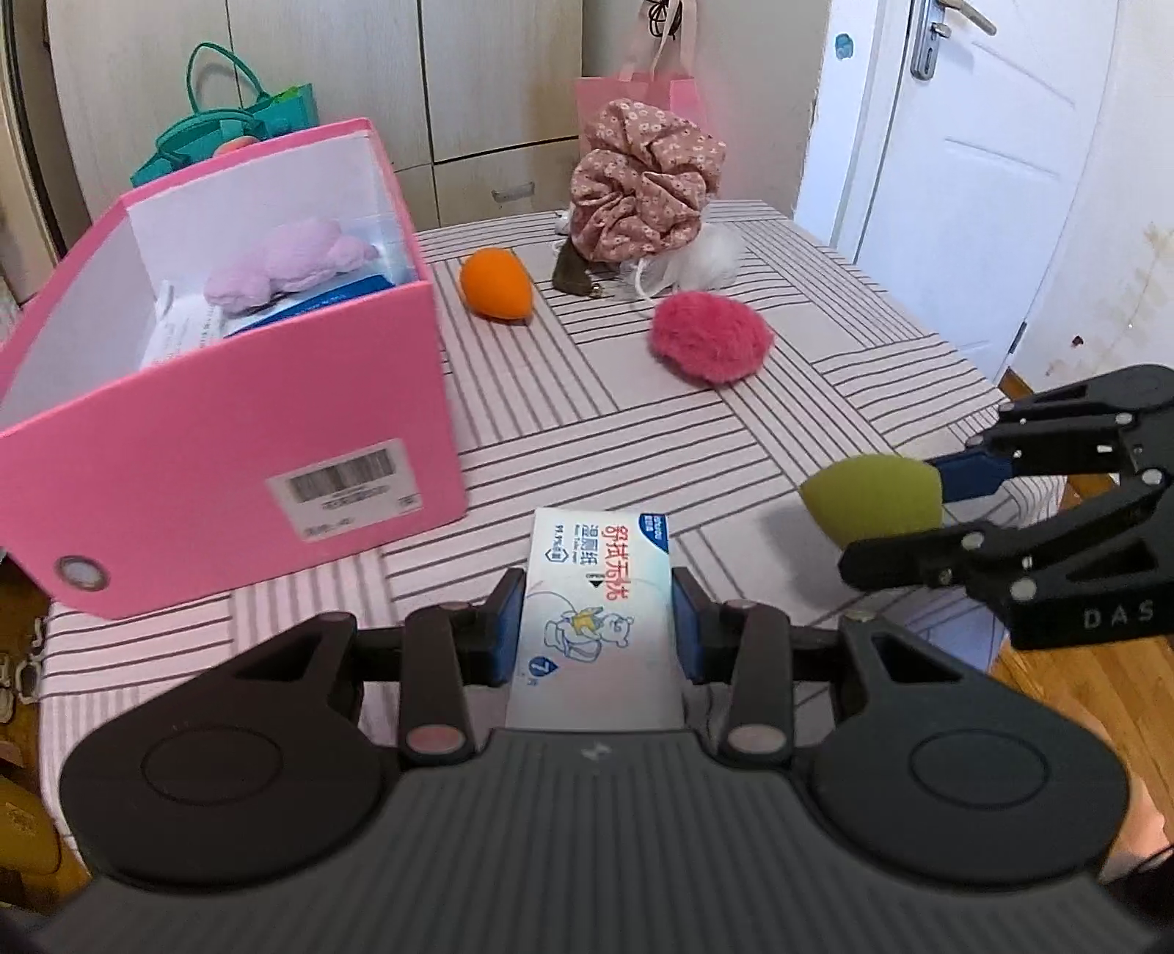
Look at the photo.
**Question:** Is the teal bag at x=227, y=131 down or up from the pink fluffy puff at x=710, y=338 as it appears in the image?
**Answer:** Up

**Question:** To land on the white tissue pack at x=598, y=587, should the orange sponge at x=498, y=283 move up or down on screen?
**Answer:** Down

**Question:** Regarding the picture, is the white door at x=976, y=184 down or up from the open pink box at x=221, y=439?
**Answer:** Up

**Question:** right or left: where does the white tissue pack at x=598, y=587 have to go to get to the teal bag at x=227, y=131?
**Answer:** Left

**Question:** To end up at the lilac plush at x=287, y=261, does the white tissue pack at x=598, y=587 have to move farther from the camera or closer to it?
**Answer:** Farther

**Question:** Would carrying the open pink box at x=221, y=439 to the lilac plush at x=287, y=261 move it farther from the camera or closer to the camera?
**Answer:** Farther

